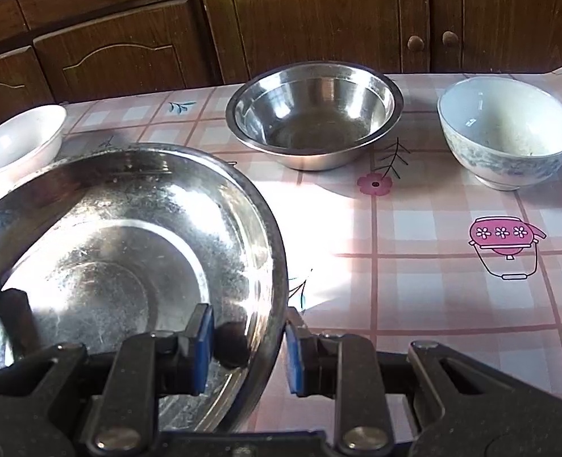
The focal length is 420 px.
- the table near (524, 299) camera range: 26.6 centimeters
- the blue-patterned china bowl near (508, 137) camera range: 37.0 centimeters
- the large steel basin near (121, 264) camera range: 20.0 centimeters
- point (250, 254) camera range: 16.7 centimeters
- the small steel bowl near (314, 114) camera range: 44.1 centimeters
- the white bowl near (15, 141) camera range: 49.3 centimeters
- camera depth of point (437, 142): 40.7 centimeters
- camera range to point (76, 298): 19.2 centimeters
